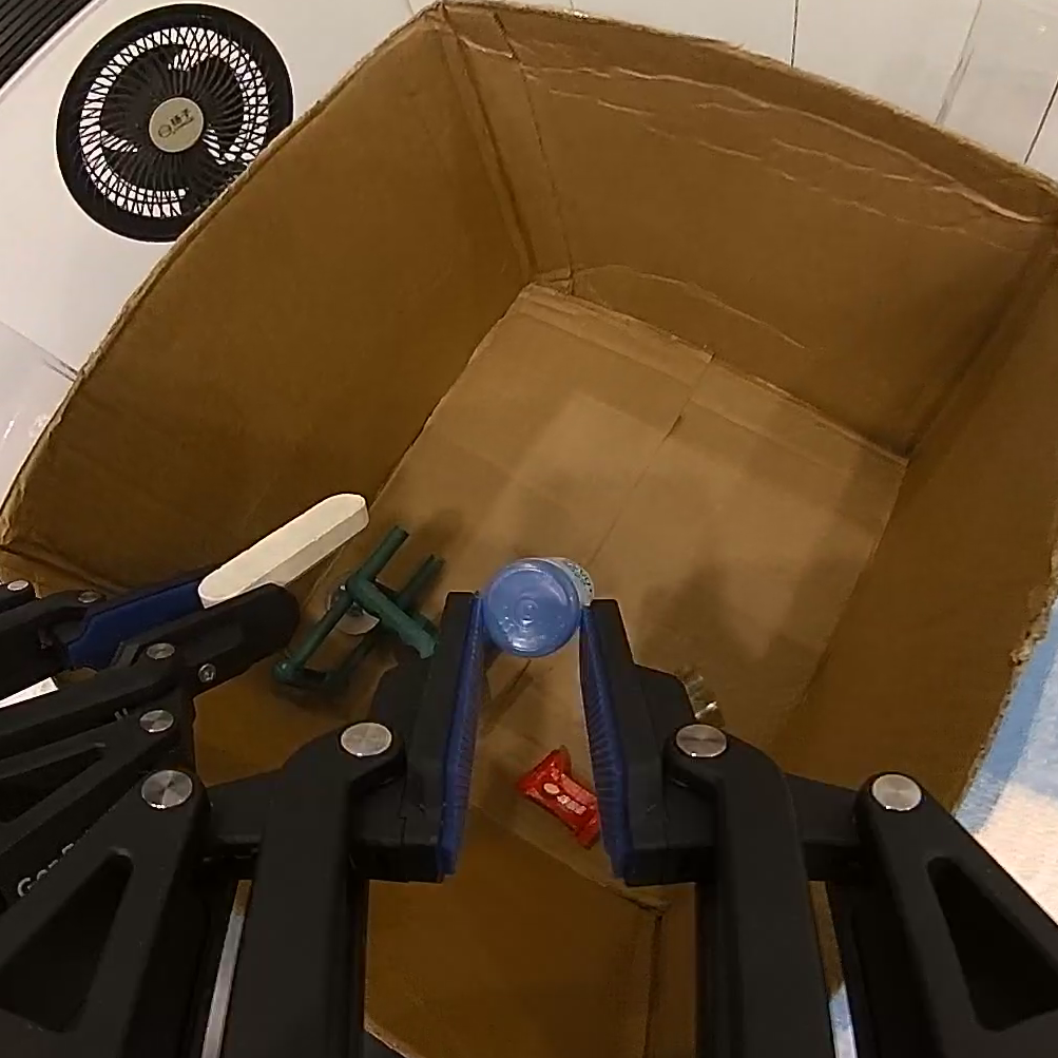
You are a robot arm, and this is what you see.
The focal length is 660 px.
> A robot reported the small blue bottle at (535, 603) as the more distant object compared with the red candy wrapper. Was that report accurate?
no
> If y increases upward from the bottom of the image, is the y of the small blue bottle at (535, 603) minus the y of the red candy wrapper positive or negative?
positive
